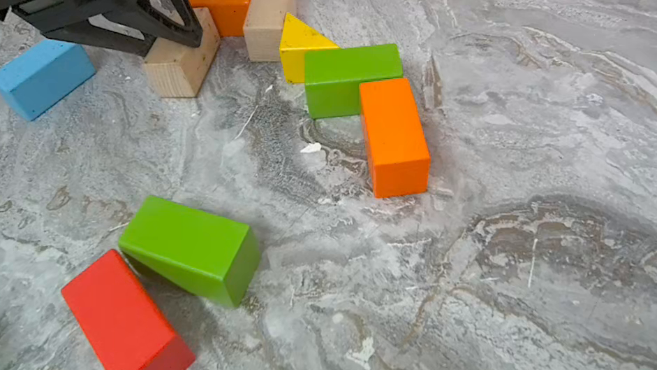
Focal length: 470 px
A string stretched from the orange brick at (x=394, y=134) to the red block at (x=133, y=338) would measure 15.3 centimeters.
The true width of the orange brick at (x=394, y=134) is 3.1 centimeters.
The estimated depth of the blue brick at (x=54, y=67) from the camera is 32.9 centimeters.
Comparing the orange brick at (x=394, y=134) with the red block at (x=133, y=338), the nearer to the camera is the red block.
The physical length of the orange brick at (x=394, y=134) comes to roughly 6.4 centimeters.
